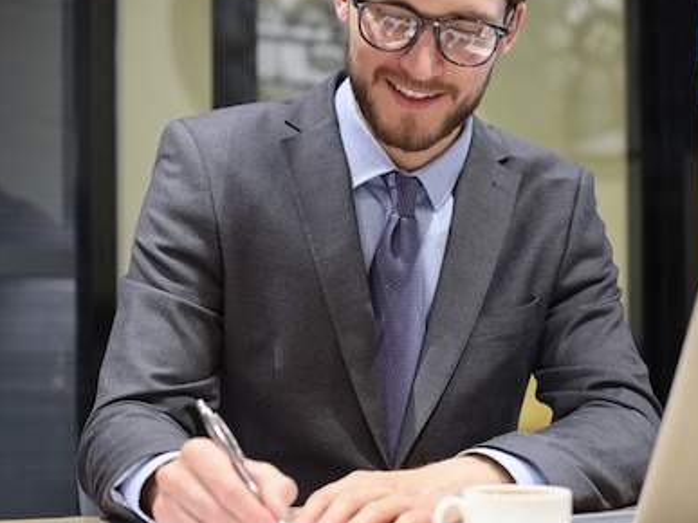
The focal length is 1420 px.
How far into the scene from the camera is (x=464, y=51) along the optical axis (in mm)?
1891

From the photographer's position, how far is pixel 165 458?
1.47 meters

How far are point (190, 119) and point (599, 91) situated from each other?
2.42 m

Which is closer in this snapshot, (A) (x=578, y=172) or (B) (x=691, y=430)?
(B) (x=691, y=430)

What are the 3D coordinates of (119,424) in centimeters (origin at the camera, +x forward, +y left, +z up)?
(161, 26, -18)

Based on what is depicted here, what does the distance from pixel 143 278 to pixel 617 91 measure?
8.76ft

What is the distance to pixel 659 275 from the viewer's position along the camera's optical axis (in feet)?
13.9

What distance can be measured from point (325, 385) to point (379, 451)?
0.12m

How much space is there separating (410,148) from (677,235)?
7.94ft

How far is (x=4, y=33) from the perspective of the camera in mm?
3519

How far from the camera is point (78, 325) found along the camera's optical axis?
3.58m

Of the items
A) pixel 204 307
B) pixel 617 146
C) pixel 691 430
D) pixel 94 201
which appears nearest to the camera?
pixel 691 430

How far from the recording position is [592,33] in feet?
13.9

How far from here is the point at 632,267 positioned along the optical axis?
423cm

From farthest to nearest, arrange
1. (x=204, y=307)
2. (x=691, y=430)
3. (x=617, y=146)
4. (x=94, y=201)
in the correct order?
(x=617, y=146) > (x=94, y=201) > (x=204, y=307) > (x=691, y=430)

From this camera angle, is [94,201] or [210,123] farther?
[94,201]

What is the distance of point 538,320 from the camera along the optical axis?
203 centimetres

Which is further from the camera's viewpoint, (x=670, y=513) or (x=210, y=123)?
(x=210, y=123)

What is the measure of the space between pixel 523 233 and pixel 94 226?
175cm

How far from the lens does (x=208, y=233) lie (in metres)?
1.93

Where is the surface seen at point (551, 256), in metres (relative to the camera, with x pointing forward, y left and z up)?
(2.04, -0.29, 0.01)

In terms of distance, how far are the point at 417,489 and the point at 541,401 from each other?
63 cm

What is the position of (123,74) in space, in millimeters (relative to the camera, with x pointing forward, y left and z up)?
(3599, 568, 471)
